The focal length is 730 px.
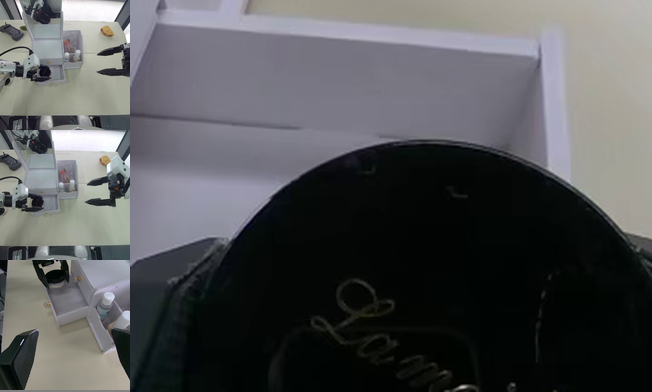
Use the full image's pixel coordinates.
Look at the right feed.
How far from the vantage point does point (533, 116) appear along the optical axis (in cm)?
16.8

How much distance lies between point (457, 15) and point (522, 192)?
17.3 centimetres

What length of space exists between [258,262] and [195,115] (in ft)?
0.401

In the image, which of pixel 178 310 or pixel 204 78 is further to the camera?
pixel 204 78

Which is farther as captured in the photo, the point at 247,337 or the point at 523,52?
the point at 523,52

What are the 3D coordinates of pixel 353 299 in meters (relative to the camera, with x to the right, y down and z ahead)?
(-0.004, 0.011, 0.076)

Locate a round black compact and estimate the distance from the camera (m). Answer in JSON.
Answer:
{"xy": [442, 377], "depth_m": 0.076}

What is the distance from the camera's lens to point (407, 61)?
0.551 ft

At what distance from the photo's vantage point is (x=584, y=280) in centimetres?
7.7

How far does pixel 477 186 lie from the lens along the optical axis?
78mm

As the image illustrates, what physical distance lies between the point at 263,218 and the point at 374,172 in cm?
1.3

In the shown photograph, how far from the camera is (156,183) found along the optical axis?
182 mm

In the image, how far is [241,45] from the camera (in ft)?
0.545

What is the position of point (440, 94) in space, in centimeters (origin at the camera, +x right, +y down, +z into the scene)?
(1.2, -2.4, 17.6)

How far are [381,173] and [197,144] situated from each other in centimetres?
12.2

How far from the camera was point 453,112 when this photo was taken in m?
0.181

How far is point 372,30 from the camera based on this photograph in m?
0.165

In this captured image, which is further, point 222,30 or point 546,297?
point 222,30
